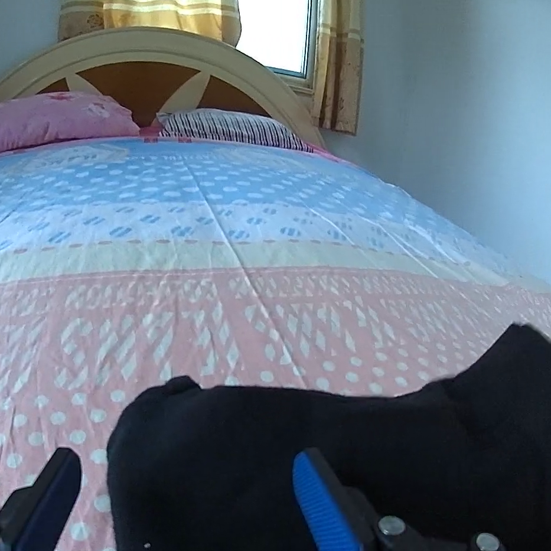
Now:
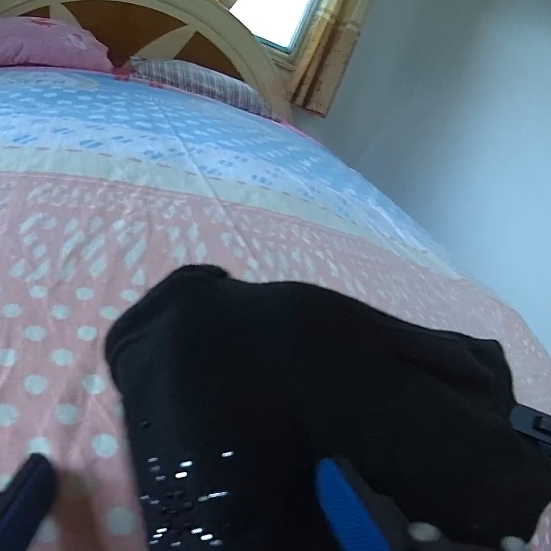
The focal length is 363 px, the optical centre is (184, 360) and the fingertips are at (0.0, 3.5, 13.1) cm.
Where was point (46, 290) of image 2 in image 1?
[86, 396]
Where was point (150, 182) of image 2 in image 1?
[178, 263]
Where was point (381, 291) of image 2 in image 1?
[413, 329]
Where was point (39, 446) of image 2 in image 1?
[81, 529]
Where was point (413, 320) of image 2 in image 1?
[446, 355]
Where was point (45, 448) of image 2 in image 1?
[85, 531]
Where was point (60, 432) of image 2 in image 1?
[97, 517]
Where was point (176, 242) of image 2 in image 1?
[201, 327]
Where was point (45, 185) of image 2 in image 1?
[80, 288]
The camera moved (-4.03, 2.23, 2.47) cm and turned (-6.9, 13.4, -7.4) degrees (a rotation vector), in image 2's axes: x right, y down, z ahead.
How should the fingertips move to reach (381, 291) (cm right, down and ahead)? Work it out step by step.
In image 1: (413, 329)
Lens distortion: too large to triangulate
Depth by eye ≈ 29.7 cm
Right of the camera ≈ 18.3 cm
Down from the camera ≈ -6.4 cm
Offset = (right, down, depth) − fingertips = (18.3, -6.4, 29.7) − (0.0, 3.5, 13.1) = (18.3, -9.9, 16.6) cm
Is that point where the fingertips would close? no
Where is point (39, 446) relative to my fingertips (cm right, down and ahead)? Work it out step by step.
In image 1: (81, 529)
Lens distortion: too large to triangulate
Depth by eye ≈ 12.0 cm
Right of the camera ≈ -5.2 cm
Down from the camera ≈ 3.1 cm
Offset = (right, down, depth) − fingertips = (-5.2, 3.1, 12.0) − (0.0, 3.5, 13.1) = (-5.2, -0.4, -1.1) cm
Is that point where the fingertips would close? no
